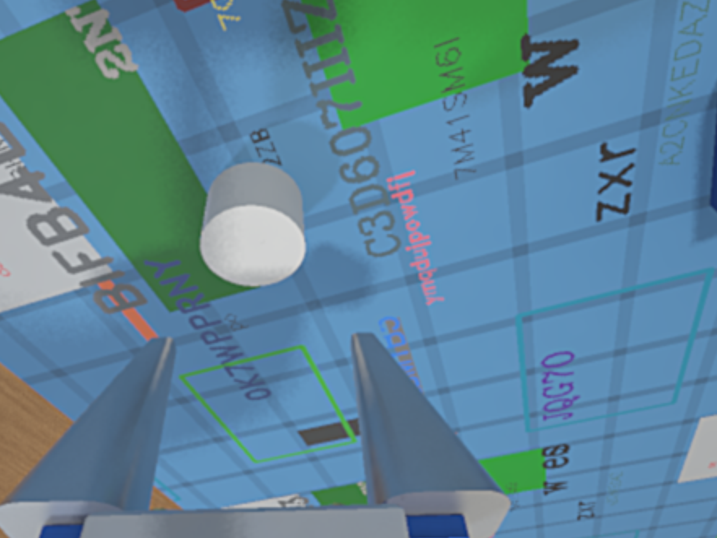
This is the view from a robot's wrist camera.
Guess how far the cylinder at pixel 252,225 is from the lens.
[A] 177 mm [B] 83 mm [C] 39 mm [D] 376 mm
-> A
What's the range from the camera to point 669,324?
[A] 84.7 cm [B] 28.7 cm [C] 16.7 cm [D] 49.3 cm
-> B
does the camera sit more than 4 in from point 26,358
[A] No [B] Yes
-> B
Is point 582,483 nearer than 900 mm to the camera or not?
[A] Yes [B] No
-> A
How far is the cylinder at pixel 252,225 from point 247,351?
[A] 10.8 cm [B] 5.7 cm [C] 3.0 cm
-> A
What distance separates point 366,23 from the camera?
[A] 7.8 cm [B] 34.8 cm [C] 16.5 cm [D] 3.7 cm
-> C
